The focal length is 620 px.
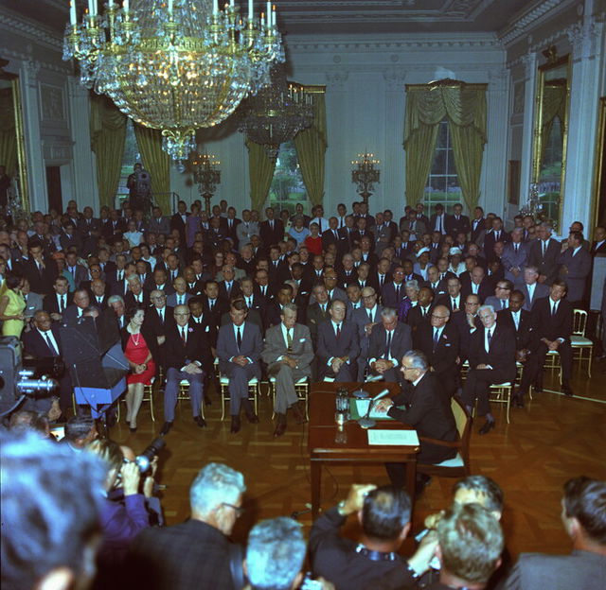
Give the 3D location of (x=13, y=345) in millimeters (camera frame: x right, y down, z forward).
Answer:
(-1633, 286, 3492)

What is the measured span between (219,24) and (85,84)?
1.61 meters

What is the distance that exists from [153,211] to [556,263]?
7895mm

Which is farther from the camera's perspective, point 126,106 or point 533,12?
point 533,12

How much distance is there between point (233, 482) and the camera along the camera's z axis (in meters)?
2.56

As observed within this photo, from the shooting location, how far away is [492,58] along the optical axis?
14.1 metres

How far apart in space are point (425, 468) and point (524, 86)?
34.2ft

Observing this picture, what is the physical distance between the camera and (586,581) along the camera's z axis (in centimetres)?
233

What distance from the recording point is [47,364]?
502 cm

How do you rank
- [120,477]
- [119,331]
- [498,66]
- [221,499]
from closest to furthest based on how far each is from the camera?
[221,499], [120,477], [119,331], [498,66]

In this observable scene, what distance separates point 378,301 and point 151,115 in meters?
5.15

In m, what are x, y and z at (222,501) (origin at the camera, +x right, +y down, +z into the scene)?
(-0.32, 0.83, 2.48)

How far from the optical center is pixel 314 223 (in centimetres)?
1127

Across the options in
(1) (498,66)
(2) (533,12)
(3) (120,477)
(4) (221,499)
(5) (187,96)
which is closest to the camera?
(4) (221,499)

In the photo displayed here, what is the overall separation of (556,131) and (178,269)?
6939mm

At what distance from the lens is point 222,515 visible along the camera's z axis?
249 cm

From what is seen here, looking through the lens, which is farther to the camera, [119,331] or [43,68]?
[43,68]

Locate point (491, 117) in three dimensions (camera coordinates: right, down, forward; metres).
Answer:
(4.40, -4.13, 14.41)

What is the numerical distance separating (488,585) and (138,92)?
14.3 ft

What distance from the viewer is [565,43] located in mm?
10242

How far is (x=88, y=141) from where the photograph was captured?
48.0 feet

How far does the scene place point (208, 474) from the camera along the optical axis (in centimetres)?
258

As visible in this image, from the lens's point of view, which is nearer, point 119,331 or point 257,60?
point 257,60
